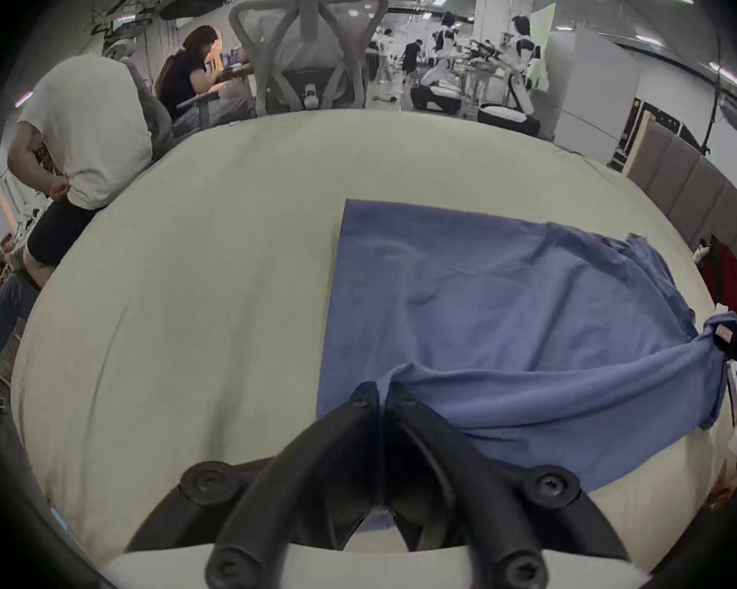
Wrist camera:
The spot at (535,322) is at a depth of 0.173 m.
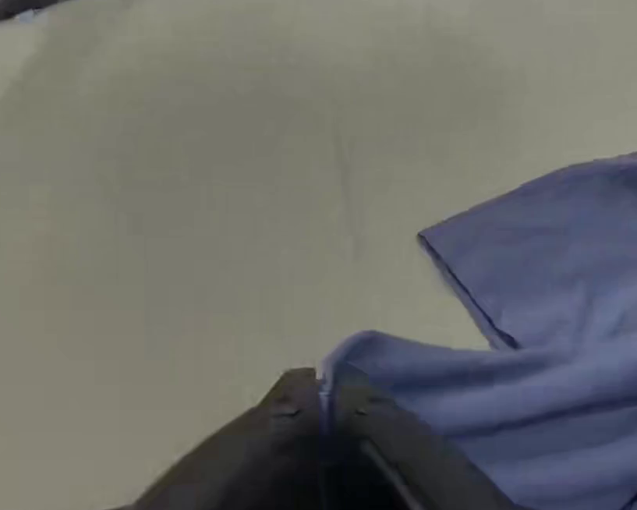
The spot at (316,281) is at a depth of 0.286 m.
